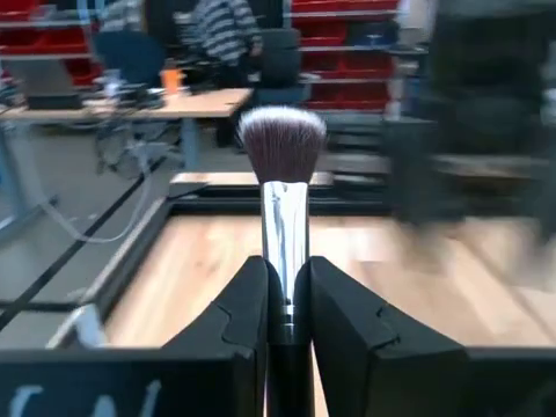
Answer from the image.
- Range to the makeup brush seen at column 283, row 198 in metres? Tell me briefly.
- Somewhere near 0.11 meters.
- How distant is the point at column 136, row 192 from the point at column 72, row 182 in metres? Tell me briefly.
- ~0.64 meters
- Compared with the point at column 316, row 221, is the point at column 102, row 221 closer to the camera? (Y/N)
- N
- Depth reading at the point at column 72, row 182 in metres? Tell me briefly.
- 2.94 meters or so.
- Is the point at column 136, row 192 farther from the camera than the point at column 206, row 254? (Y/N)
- Y
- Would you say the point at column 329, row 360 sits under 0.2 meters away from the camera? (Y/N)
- Y
